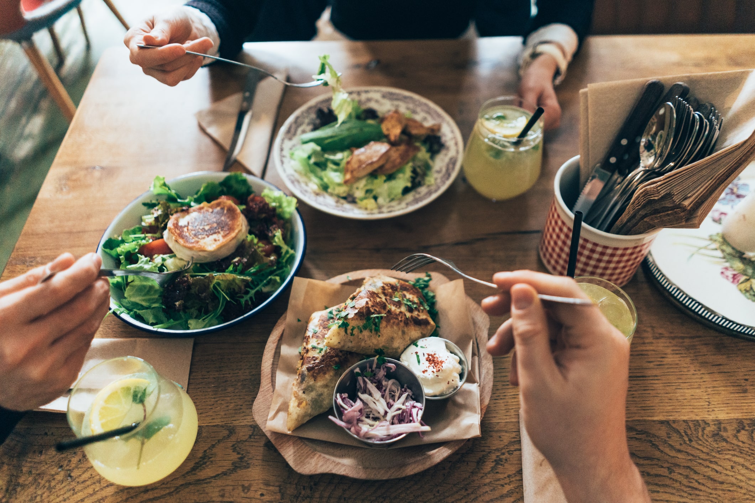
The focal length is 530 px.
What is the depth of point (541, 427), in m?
0.362
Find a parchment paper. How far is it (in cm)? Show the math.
Pixel: (435, 413)
Endpoints: (281, 351), (477, 381)
Size in the image = sqrt((477 - 281)^2 + (381 - 351)^2) = 198 px
True size: about 18.3 cm
Distance from the camera = focal length * true size / size in the image = 530 * 18.3 / 198 = 49.0 cm
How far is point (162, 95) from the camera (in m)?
0.742
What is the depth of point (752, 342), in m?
0.514
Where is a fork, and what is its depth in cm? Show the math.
Pixel: (429, 259)
Endpoints: (399, 261), (591, 305)
Size in the image = sqrt((591 - 399)^2 + (305 - 261)^2) = 197 px
True size: about 19.2 cm
Distance from the camera = focal length * true size / size in the image = 530 * 19.2 / 197 = 51.7 cm
